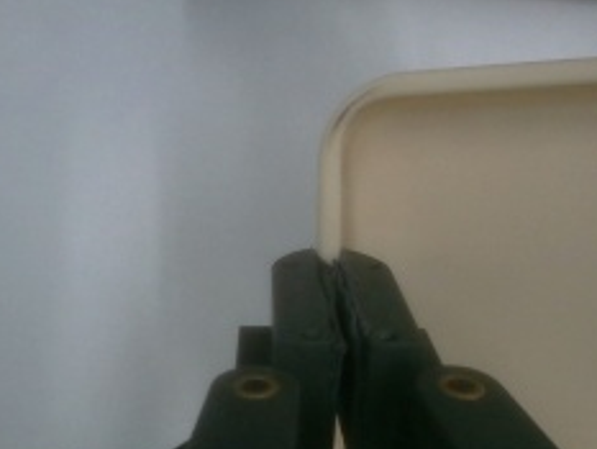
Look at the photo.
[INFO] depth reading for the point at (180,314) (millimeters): 175
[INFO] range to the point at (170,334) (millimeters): 172
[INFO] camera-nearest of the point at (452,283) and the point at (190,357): point at (452,283)
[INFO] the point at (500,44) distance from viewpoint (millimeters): 251
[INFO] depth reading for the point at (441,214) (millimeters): 135
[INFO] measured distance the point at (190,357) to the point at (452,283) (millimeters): 84
